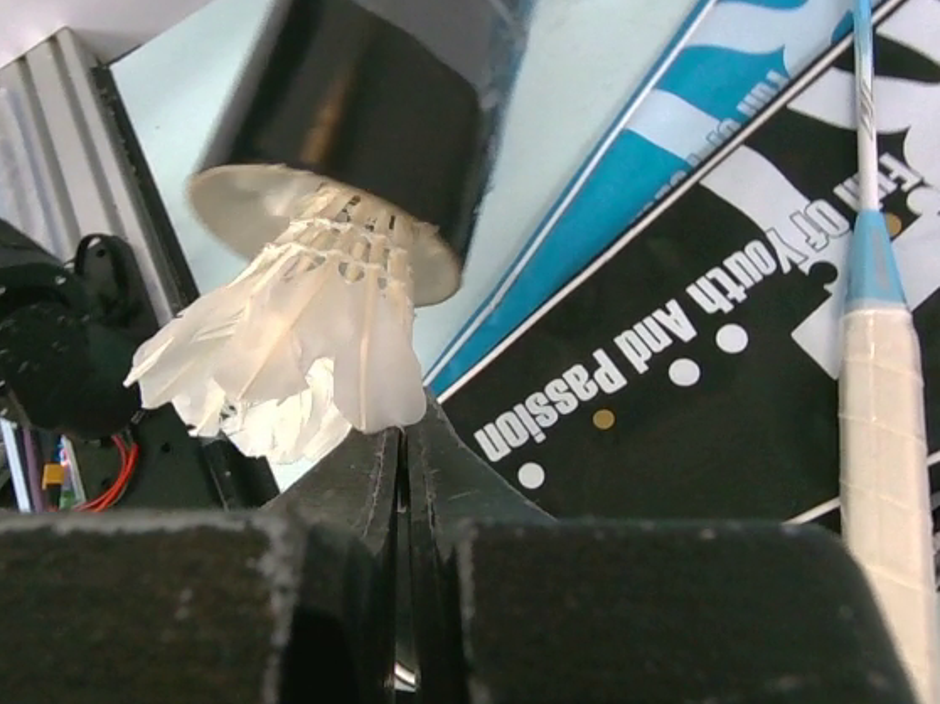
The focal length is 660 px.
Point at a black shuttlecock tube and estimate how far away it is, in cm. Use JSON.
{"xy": [379, 74], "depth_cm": 14.2}
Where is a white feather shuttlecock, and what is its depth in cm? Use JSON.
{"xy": [293, 356], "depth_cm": 12.0}
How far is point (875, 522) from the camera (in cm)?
22.7
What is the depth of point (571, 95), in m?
0.369
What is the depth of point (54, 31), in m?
0.512
